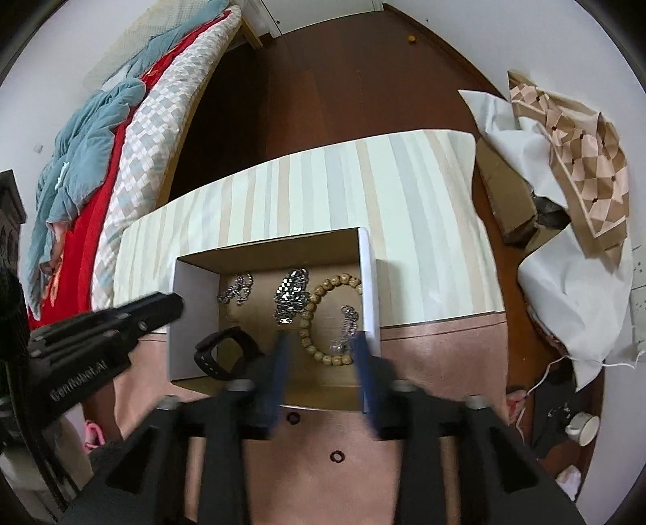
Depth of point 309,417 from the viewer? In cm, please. 21.0 centimeters
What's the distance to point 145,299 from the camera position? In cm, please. 15.0 centimeters
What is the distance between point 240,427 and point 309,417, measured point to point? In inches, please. 6.8 inches
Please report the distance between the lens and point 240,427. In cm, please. 6.3 centimeters
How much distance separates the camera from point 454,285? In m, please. 0.198 meters
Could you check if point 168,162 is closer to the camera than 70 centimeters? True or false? true
